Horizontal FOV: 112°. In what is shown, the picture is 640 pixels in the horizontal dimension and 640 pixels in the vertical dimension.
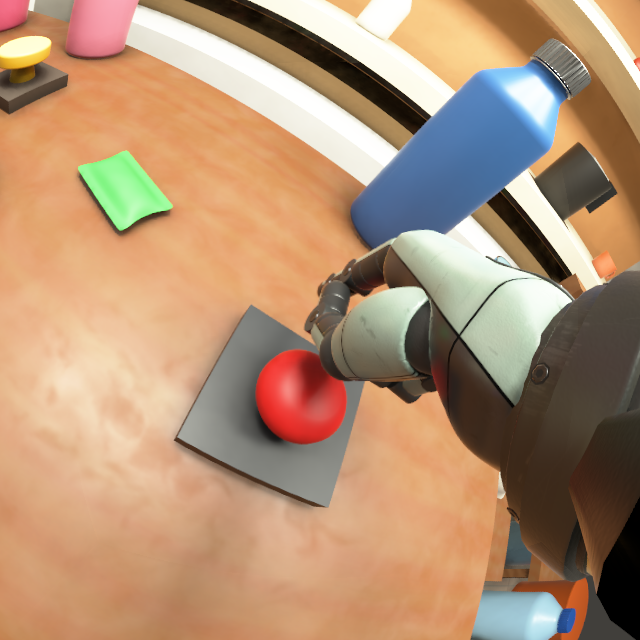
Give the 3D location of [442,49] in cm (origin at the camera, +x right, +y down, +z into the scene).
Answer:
(50.2, -110.8, 95.8)

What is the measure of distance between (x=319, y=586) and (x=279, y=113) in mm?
890

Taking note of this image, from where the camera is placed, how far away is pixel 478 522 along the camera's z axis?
285 millimetres

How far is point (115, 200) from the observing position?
0.725ft

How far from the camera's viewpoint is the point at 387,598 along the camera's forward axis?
199 mm

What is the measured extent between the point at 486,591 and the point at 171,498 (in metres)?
1.593

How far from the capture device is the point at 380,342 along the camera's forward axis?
9.4 cm

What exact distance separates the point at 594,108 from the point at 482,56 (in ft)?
1.823

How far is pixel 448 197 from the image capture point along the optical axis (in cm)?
29.8

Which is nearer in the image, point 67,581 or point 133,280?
point 67,581

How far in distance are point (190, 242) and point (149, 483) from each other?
18.9cm

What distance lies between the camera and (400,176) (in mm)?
316

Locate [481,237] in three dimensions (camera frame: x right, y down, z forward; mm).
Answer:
(494, -252, 900)

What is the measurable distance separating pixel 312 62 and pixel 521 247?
34.59 inches

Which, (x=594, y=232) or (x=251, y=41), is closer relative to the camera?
(x=251, y=41)

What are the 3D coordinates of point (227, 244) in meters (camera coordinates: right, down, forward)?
(-0.082, -0.067, 0.277)

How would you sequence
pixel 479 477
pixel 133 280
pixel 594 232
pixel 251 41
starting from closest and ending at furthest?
pixel 133 280, pixel 479 477, pixel 251 41, pixel 594 232

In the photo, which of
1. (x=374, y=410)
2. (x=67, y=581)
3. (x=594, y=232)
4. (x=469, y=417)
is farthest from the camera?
(x=594, y=232)

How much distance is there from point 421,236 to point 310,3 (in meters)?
0.858

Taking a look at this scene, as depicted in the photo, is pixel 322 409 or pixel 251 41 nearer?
pixel 322 409

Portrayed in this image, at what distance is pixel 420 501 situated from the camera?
261 mm

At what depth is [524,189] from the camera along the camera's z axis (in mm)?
705

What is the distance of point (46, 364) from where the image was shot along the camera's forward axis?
158 mm
